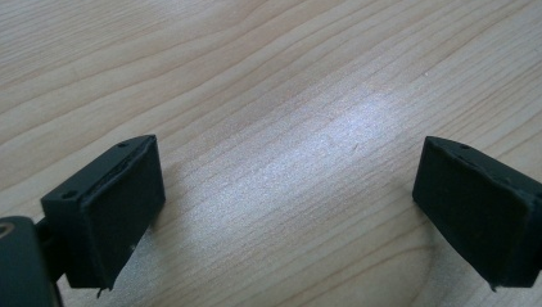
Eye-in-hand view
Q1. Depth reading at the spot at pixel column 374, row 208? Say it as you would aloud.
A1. four inches

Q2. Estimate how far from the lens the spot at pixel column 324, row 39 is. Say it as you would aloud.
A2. five inches

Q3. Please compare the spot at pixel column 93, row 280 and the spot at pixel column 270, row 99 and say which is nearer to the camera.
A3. the spot at pixel column 93, row 280

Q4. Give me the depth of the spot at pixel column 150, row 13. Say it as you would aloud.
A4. five inches

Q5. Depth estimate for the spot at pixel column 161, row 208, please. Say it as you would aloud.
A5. four inches

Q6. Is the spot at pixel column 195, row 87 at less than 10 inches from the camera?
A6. yes

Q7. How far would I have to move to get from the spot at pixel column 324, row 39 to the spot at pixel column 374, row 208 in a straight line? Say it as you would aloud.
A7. three inches

